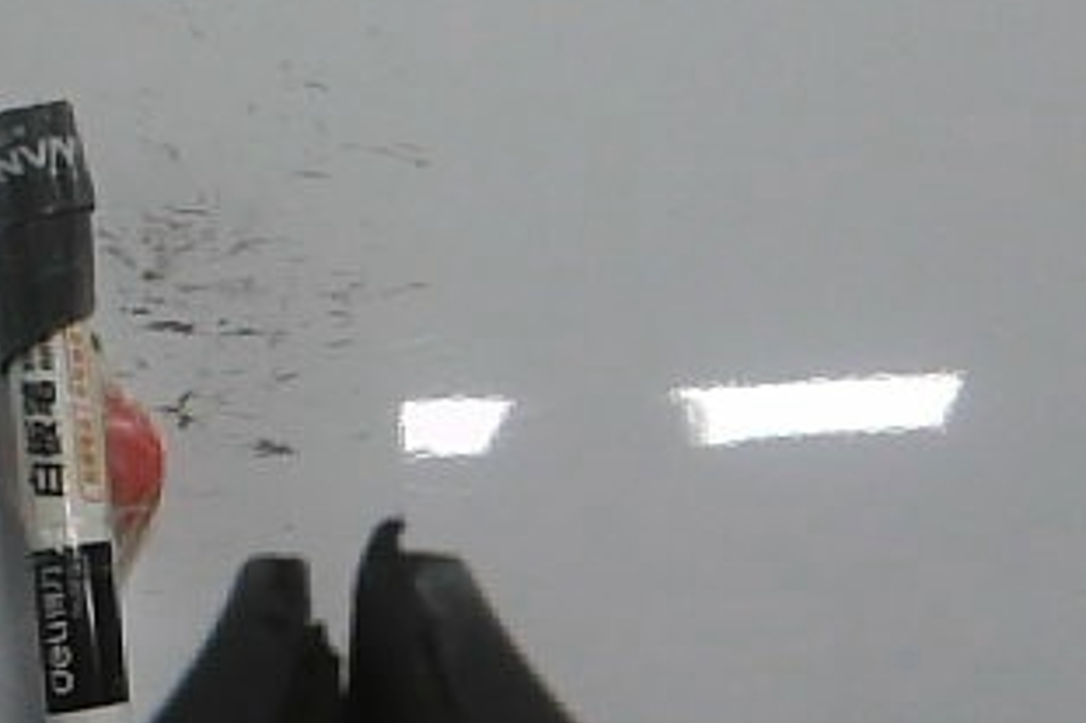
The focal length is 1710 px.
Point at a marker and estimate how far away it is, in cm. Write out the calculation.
Position in the image: (36, 190)
Edges: (14, 453), (105, 444)
Size in pixels = sqrt((105 - 14)^2 + (453 - 444)^2) = 91 px
Physical size ≈ 1.6 cm
Depth = focal length * physical size / size in pixels = 1710 * 1.6 / 91 = 30.1 cm
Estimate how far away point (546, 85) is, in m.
0.343
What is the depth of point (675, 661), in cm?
32.6
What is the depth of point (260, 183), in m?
0.337
